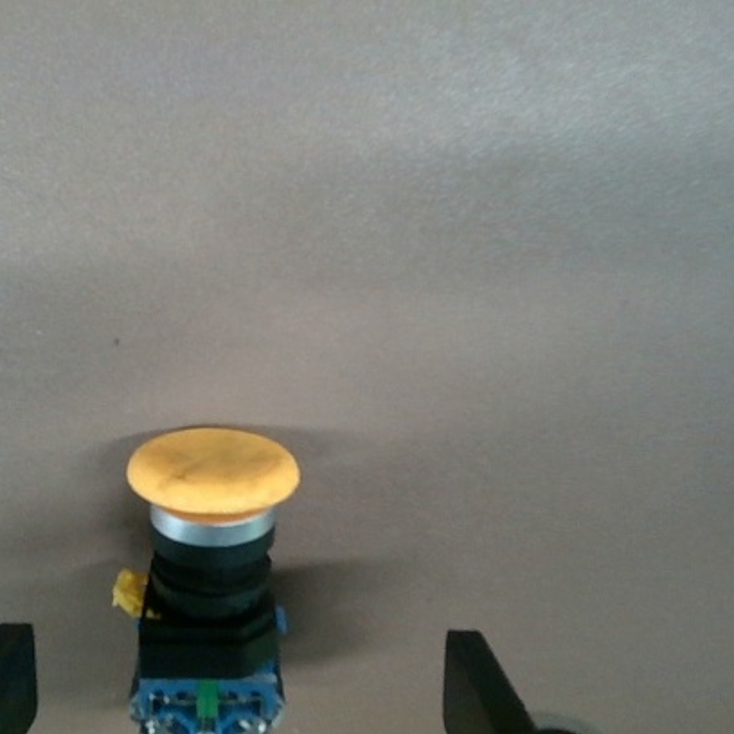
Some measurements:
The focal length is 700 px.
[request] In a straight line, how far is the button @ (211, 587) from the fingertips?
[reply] 24 mm
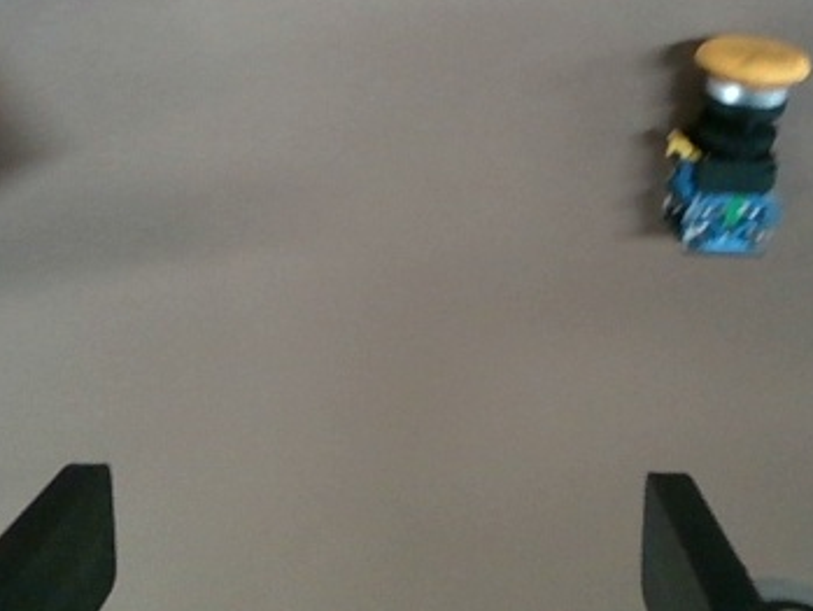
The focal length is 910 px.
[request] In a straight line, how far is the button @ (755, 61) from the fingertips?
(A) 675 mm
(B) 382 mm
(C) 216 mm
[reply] (C)
